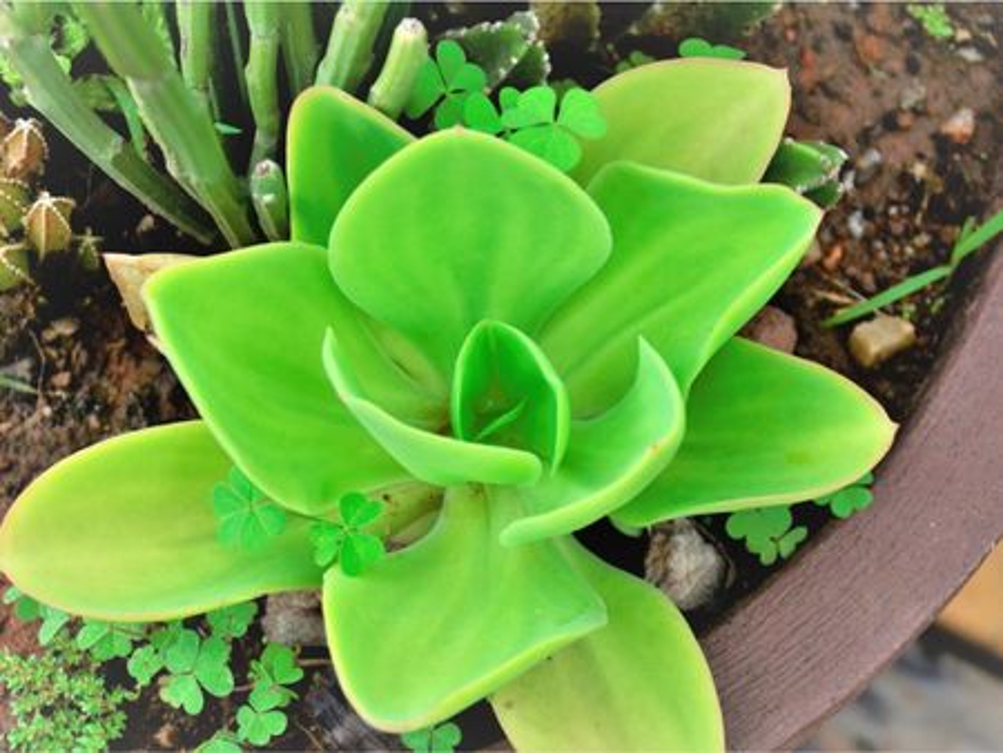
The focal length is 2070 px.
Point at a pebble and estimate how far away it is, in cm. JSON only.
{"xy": [685, 564], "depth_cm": 52.7}
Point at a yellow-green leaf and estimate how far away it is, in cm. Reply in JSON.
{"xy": [765, 437], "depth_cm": 48.1}
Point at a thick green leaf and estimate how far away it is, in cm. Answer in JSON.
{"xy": [674, 277], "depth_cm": 48.3}
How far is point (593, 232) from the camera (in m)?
0.464
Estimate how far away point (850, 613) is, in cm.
50.8
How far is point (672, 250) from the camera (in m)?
0.483
